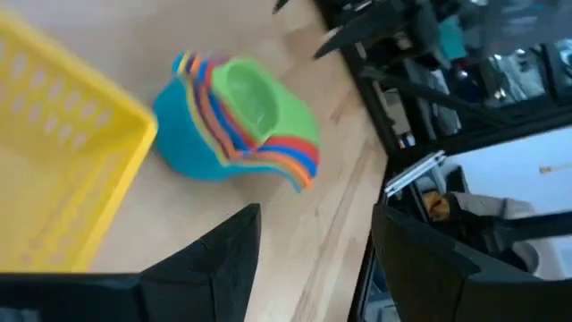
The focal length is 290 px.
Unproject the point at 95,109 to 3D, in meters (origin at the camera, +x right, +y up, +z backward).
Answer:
(-0.090, 0.026, -0.134)

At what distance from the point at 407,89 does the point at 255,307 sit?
0.504 m

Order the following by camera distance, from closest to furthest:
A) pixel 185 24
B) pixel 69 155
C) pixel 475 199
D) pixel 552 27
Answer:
pixel 69 155
pixel 185 24
pixel 552 27
pixel 475 199

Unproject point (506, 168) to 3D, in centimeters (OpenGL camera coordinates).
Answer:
(214.0, -4.1, -281.4)

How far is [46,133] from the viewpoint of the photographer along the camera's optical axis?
146 millimetres

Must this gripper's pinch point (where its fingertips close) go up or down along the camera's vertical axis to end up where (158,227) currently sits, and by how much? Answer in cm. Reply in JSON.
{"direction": "down", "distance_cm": 2.2}

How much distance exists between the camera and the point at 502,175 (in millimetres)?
2824

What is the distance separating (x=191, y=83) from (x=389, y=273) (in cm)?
14.3

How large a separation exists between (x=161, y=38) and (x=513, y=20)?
109.8cm

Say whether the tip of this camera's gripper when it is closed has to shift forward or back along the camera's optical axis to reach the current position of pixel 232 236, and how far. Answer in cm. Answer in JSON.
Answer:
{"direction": "back", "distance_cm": 3.4}

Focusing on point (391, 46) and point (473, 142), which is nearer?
point (391, 46)

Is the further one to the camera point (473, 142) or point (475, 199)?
point (475, 199)

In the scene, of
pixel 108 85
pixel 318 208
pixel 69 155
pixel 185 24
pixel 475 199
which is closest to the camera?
pixel 108 85

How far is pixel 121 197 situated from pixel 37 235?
5.5cm

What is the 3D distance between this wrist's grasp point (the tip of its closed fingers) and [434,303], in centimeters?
5.1

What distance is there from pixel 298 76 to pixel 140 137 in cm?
30.7

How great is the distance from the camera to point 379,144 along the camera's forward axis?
2.098 ft

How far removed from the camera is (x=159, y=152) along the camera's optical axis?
0.666 ft

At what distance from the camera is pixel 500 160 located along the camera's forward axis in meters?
2.865

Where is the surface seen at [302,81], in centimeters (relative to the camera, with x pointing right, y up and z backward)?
(2.0, 11.8, -41.3)

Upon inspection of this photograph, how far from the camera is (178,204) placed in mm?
204

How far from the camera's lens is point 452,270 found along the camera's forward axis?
2.40 inches

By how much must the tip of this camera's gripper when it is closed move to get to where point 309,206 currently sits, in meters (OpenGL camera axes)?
(0.015, -0.030, -0.233)

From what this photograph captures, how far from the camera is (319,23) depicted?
53.4 cm

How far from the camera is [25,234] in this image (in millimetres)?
135

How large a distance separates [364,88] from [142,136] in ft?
1.799

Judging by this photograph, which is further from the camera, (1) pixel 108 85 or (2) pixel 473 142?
(2) pixel 473 142
